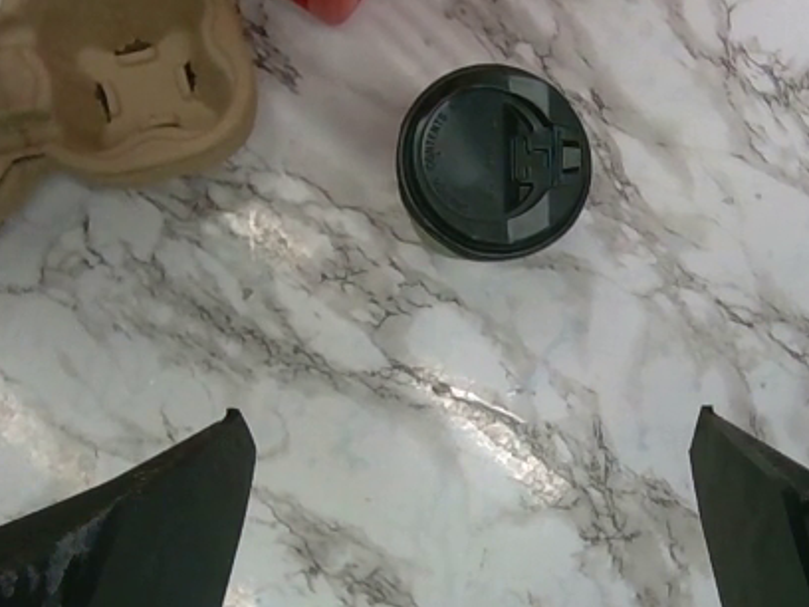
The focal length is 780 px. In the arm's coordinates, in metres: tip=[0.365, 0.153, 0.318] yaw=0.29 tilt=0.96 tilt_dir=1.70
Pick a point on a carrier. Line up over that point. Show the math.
Carrier: pixel (40, 82)
Spot straight below the gripper: (378, 405)
Error right in the picture: about -0.159 m
Error up in the picture: about 0.153 m
Picture right, in the arm's axes = (cos(yaw), sin(yaw)) = (cos(0.29), sin(0.29)) = (0.958, 0.286)
Picture up, in the arm's axes = (-sin(yaw), cos(yaw)) = (-0.286, 0.958)
Move = error right * picture right + error up * picture up = -0.159 * (0.958, 0.286) + 0.153 * (-0.286, 0.958) = (-0.196, 0.101) m
Target = tip + move = (0.365, 0.153) + (-0.196, 0.101) = (0.169, 0.254) m
Distance to move = sqrt((-0.196)^2 + 0.101^2) = 0.220 m
Already lined up (within 0.02 m)? 0.220 >= 0.02, so no
